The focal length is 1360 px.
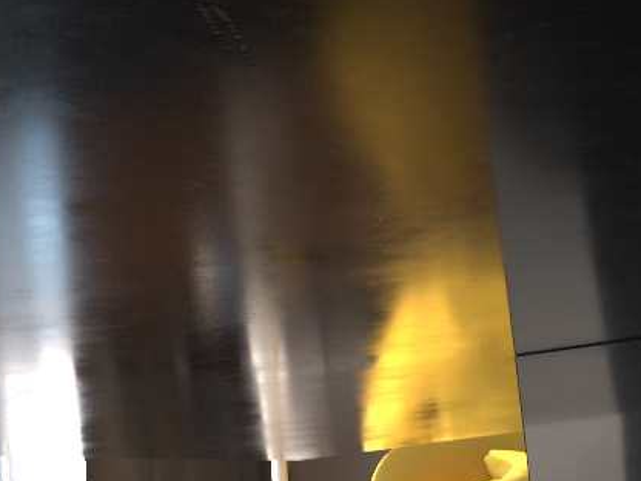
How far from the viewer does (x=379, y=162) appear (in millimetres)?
257

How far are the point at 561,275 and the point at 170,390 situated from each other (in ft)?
0.80

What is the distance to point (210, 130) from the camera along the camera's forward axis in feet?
0.76

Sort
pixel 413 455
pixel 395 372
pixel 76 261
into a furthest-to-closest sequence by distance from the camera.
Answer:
1. pixel 413 455
2. pixel 395 372
3. pixel 76 261

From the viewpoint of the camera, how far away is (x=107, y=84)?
0.21 metres

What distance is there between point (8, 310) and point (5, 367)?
11 cm

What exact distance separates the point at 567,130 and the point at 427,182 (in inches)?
1.5

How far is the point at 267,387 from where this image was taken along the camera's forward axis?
0.62 metres

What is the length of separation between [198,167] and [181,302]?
0.46 ft

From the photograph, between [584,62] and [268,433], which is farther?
[268,433]

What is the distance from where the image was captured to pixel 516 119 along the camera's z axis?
236 millimetres

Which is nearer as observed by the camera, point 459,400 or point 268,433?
point 459,400

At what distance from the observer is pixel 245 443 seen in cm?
95

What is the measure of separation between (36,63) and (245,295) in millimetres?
193

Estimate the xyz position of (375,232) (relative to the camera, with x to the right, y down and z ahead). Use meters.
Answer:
(0.01, 0.00, 0.32)

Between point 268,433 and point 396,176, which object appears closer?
point 396,176

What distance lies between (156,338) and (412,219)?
6.3 inches

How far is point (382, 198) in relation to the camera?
28 cm

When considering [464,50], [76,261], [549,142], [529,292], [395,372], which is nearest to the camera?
[464,50]

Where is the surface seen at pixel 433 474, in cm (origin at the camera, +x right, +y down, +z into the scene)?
(33, 69, 404)

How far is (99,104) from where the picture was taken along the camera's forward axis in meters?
0.21

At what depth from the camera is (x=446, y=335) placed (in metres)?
0.50

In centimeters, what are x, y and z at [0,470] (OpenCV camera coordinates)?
(-101, 75, 462)
